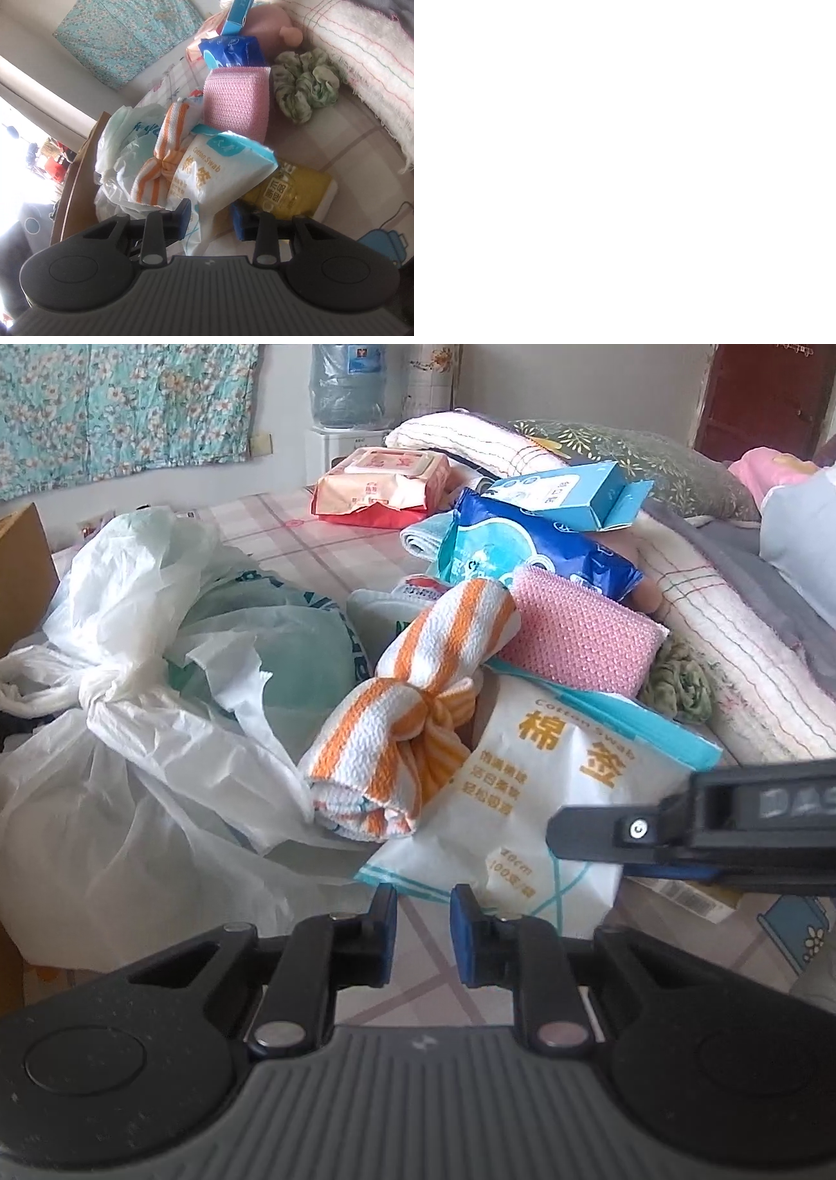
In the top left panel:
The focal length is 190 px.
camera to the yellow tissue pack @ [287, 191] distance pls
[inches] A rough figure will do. 5 in.
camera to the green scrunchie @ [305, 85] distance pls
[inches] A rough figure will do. 6 in.
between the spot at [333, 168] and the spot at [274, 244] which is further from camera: The spot at [333, 168].
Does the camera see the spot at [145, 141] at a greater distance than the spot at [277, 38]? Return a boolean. True
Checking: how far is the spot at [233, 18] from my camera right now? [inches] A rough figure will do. 7 in.
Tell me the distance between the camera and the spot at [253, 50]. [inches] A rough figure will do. 7 in.
